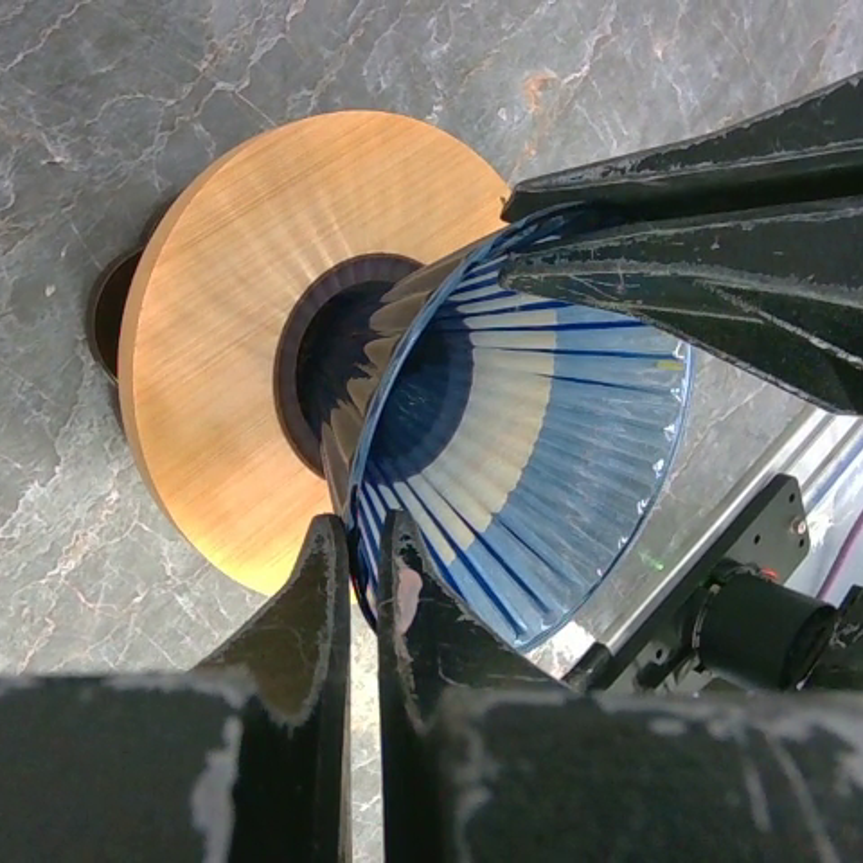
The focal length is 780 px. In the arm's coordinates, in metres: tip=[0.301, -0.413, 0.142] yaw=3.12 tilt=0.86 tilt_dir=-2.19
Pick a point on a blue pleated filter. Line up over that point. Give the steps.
Blue pleated filter: at (522, 421)
Where the gripper would land: (279, 487)
Gap right in the image ≈ 0.058 m
Gap up in the image ≈ 0.012 m
Image right, in the arm's axes = (cos(yaw), sin(yaw)) = (cos(3.12), sin(3.12)) = (-1.000, 0.022)
Image up, in the arm's axes = (-sin(yaw), cos(yaw)) = (-0.022, -1.000)
Move = gap right × image right + gap up × image up = 0.058 × (-1.000, 0.022) + 0.012 × (-0.022, -1.000) = (-0.058, -0.011) m
Goal = tip + move = (0.301, -0.413) + (-0.058, -0.011) = (0.243, -0.424) m
Distance to move = √((-0.058)² + (-0.011)²) = 0.059 m
Lined up already (within 0.02 m)? 0.059 ≥ 0.02, so no
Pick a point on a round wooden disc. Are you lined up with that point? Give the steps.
Round wooden disc: at (353, 184)
Where the gripper would land: (279, 487)
Gap right in the image ≈ 0.020 m
Gap up in the image ≈ 0.068 m
Image right, in the arm's axes = (cos(yaw), sin(yaw)) = (cos(3.12), sin(3.12)) = (-1.000, 0.022)
Image up, in the arm's axes = (-sin(yaw), cos(yaw)) = (-0.022, -1.000)
Move = gap right × image right + gap up × image up = 0.020 × (-1.000, 0.022) + 0.068 × (-0.022, -1.000) = (-0.021, -0.068) m
Goal = tip + move = (0.301, -0.413) + (-0.021, -0.068) = (0.280, -0.481) m
Distance to move = √((-0.021)² + (-0.068)²) = 0.071 m
Lined up (within 0.02 m)? 0.071 ≥ 0.02, so no
